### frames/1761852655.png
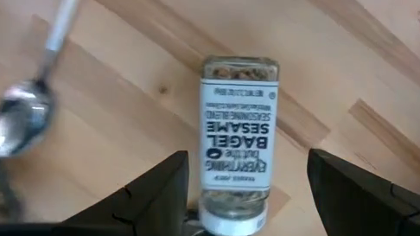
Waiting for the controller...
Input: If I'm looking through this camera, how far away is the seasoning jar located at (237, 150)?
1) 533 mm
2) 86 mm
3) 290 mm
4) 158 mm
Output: 4
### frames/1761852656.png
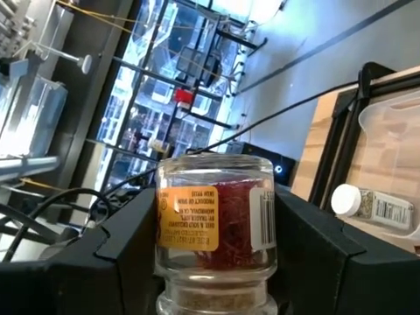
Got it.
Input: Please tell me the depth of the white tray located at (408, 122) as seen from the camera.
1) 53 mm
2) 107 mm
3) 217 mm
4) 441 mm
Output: 4
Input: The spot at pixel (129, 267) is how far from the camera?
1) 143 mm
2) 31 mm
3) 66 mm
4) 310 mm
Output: 3
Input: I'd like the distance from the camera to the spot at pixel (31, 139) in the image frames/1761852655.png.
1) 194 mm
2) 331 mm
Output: 1
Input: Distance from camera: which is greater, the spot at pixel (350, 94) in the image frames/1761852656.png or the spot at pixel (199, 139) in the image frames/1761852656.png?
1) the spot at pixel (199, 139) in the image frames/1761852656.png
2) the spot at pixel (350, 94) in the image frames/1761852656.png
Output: 1
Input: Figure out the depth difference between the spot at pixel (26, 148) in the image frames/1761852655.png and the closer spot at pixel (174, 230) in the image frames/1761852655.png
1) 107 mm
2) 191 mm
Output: 1
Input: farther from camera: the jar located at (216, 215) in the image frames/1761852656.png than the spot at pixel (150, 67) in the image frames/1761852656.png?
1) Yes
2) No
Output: 2
